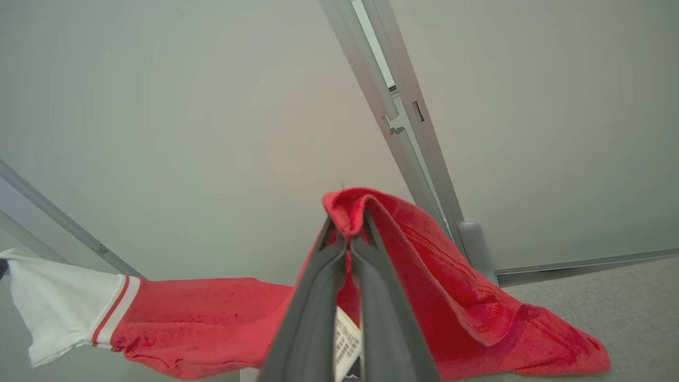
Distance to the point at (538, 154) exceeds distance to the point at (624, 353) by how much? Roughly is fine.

Around 0.23 m deeper.

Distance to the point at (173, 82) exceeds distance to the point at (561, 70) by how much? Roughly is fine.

Around 0.11 m deeper.

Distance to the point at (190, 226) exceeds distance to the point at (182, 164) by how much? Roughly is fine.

Around 0.11 m deeper.

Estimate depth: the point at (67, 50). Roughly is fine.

That's 0.47 m.

